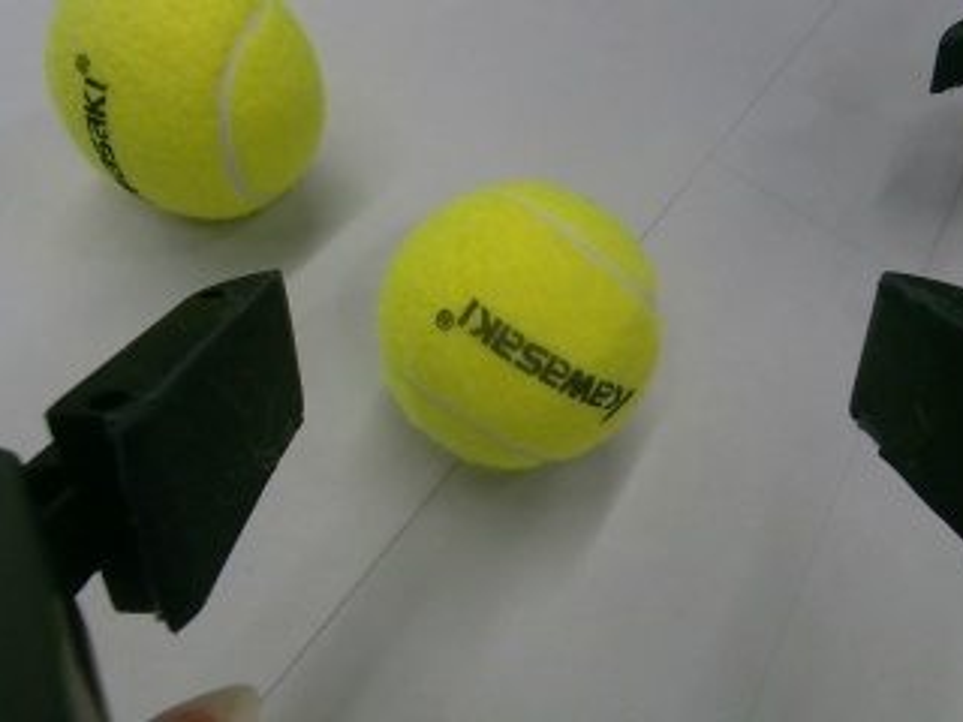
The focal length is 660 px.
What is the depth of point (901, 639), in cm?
17.0
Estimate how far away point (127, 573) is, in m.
0.067
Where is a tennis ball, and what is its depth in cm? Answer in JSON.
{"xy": [516, 314], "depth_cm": 12.6}
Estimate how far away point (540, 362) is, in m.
0.128
